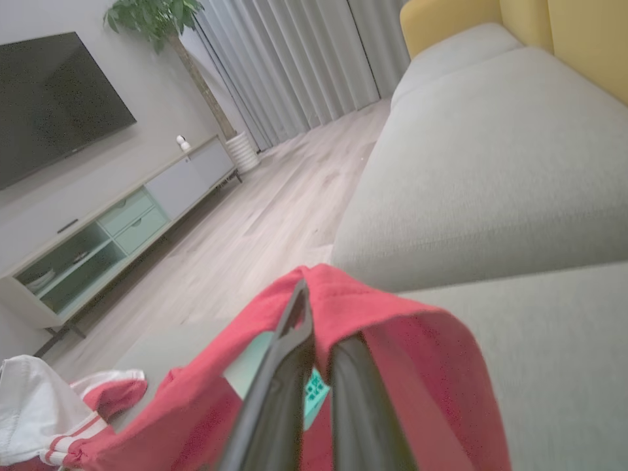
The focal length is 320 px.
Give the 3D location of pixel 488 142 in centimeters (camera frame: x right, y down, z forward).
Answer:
(33.8, -17.9, 63.1)

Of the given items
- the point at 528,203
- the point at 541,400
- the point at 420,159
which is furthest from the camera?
the point at 420,159

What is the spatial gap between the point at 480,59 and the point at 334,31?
248.5 cm

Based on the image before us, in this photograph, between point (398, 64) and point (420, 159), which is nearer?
point (420, 159)

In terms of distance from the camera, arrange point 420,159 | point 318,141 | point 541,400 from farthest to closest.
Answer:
1. point 318,141
2. point 420,159
3. point 541,400

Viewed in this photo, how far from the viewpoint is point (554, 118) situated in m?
0.608

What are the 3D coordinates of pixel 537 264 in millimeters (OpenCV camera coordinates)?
(316, 41, 447)

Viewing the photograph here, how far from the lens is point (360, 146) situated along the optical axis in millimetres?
2431

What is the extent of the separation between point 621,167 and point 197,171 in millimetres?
2793

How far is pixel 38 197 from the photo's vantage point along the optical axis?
2041 mm

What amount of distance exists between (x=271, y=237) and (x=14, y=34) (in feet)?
7.347

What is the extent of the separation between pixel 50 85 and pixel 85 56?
1.379 feet

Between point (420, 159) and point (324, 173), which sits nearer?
point (420, 159)

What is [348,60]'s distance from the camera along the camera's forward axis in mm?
3466

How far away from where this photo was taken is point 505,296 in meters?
0.318

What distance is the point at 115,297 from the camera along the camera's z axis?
2.124 m

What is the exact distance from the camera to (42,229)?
6.638ft

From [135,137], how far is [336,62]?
2.140 meters

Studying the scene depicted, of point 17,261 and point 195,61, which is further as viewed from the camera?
point 195,61

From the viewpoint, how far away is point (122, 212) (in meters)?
2.149

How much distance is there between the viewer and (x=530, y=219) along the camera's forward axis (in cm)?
44.8

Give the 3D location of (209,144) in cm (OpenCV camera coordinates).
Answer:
(-95.3, -81.8, 298.6)

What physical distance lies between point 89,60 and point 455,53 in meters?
2.573
